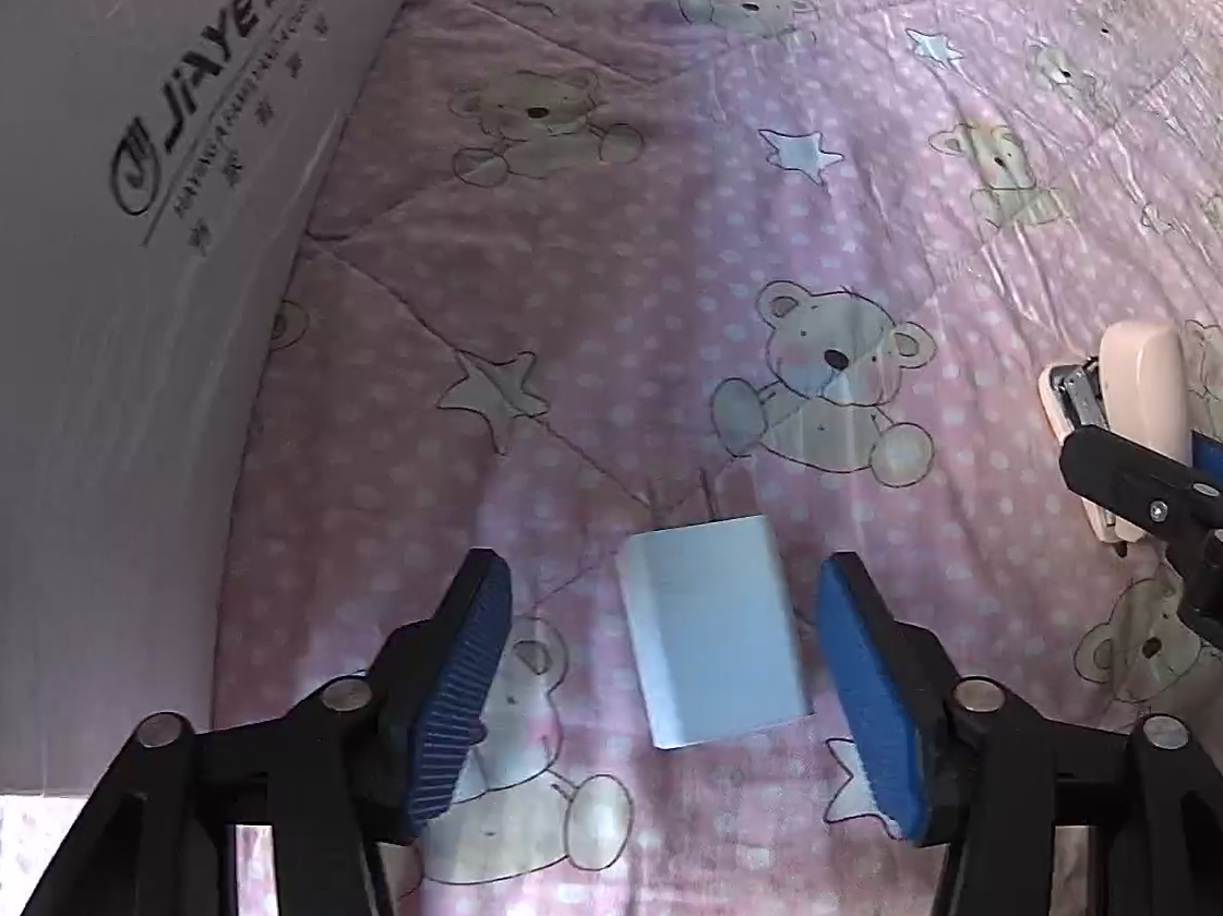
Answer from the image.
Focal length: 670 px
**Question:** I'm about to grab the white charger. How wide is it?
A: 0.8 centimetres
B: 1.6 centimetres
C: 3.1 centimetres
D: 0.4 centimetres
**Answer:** C

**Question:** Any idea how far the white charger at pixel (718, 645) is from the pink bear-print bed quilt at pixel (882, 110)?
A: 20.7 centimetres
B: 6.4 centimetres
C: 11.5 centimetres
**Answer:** A

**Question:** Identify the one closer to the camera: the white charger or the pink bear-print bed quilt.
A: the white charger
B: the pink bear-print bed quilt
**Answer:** A

